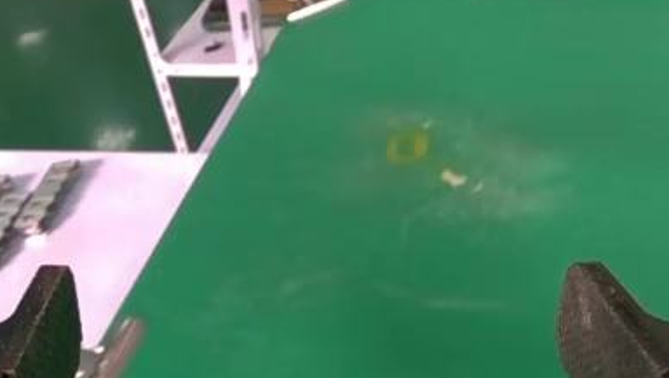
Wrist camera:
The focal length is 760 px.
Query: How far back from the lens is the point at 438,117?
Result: The camera is 61.5 centimetres from the point at 438,117.
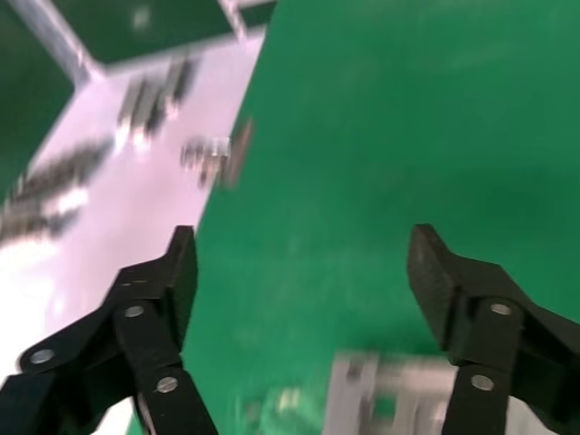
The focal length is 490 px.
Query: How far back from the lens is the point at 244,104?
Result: The camera is 41.6 centimetres from the point at 244,104.
